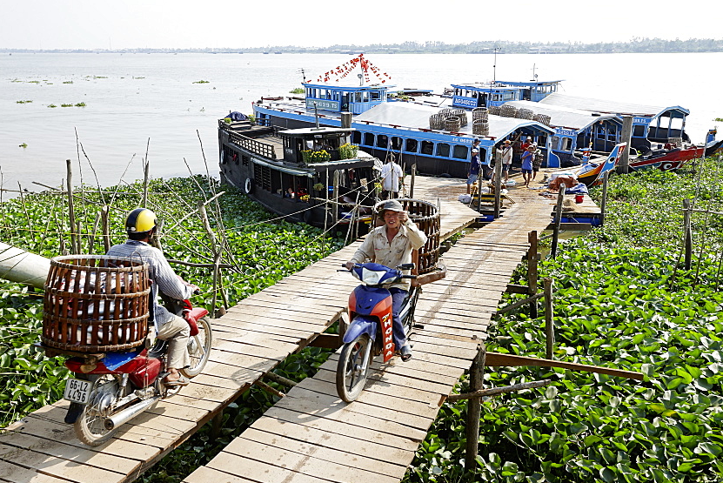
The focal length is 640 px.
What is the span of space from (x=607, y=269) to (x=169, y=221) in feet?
31.7

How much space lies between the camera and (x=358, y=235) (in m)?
15.3

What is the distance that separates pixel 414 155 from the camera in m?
22.1

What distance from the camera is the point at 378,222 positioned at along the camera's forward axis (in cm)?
786

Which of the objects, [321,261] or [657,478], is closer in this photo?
[657,478]

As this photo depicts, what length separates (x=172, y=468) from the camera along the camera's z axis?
6.70 meters

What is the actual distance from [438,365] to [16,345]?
17.3 feet

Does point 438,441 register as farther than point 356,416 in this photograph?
Yes

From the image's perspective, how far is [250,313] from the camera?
7.64 meters

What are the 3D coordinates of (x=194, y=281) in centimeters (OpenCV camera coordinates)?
(-306, 73, 1156)

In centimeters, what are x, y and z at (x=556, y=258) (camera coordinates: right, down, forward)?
(398, 33, 1315)

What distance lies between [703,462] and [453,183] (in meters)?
14.8

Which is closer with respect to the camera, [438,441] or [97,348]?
[97,348]

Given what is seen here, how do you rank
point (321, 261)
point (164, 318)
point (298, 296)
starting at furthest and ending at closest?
1. point (321, 261)
2. point (298, 296)
3. point (164, 318)

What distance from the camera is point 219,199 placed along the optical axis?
71.4 ft

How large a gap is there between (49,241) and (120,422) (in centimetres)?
960

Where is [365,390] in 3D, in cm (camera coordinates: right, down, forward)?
(4, 136, 586)

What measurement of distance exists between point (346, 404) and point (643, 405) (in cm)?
337

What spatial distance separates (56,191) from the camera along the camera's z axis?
34.2ft

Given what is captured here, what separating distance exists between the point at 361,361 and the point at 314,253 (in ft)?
26.6

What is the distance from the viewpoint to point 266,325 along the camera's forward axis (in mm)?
7262

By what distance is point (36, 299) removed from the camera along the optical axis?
368 inches

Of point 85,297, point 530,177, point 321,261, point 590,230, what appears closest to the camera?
point 85,297
